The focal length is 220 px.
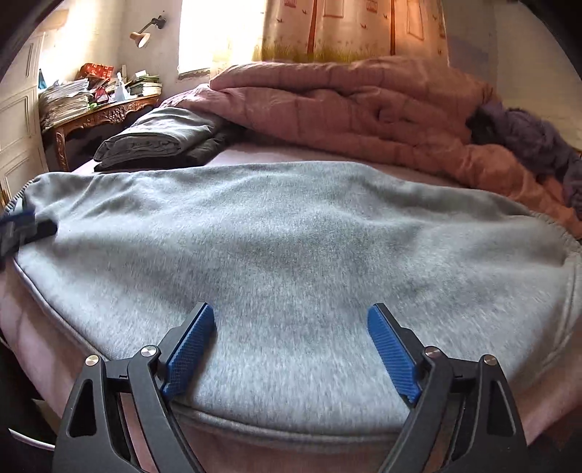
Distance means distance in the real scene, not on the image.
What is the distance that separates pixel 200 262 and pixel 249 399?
8.9 cm

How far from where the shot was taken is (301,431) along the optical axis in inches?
2.46

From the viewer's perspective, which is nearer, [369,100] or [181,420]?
[181,420]

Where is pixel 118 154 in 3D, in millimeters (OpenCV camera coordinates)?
(-362, -189, 335)

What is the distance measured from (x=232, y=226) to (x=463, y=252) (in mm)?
173

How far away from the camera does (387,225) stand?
15.9 centimetres

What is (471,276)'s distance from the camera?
0.354 feet

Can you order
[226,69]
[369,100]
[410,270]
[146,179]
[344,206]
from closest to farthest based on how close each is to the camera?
[410,270] → [344,206] → [146,179] → [369,100] → [226,69]

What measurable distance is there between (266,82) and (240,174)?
1.123 ft

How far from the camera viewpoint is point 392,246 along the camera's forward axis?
5.62 inches

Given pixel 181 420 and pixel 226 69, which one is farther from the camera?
pixel 226 69

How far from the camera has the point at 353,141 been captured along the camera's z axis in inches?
15.98

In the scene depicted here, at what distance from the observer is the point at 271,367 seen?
0.09 meters

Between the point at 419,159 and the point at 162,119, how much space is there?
61.3 cm

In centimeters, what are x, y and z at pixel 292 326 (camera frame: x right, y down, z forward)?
(0.0, 4.0, 10.6)

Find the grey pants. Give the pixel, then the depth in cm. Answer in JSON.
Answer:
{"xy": [291, 236], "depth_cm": 15.4}

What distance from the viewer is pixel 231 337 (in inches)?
3.95

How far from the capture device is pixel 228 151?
0.42 meters
